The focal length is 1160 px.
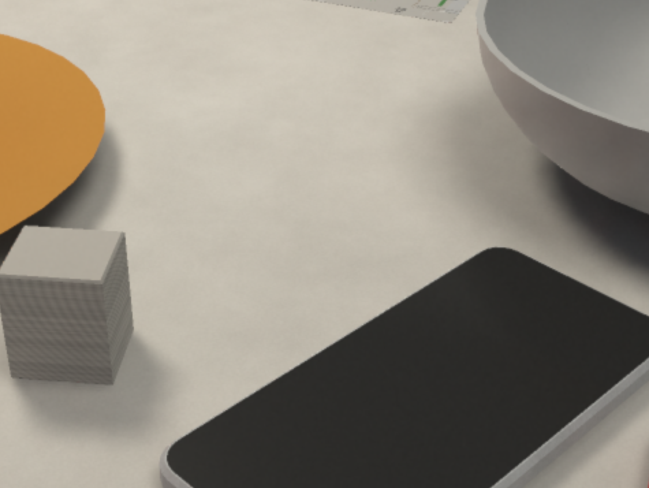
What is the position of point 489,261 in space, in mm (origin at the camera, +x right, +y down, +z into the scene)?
(54, 6, 377)

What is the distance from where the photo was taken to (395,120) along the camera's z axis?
47.6 cm

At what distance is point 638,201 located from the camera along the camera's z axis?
0.38 m

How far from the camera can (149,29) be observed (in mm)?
553

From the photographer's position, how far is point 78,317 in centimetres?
32.2

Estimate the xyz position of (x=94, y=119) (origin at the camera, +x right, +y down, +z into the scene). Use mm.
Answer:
(-87, -47, 438)

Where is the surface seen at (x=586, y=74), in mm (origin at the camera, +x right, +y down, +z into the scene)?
(109, -71, 482)

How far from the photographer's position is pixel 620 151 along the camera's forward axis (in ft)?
1.18

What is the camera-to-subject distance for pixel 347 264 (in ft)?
1.28

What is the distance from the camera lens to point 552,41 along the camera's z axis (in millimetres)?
478

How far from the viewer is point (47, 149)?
427 mm

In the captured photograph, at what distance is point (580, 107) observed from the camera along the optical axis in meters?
0.36
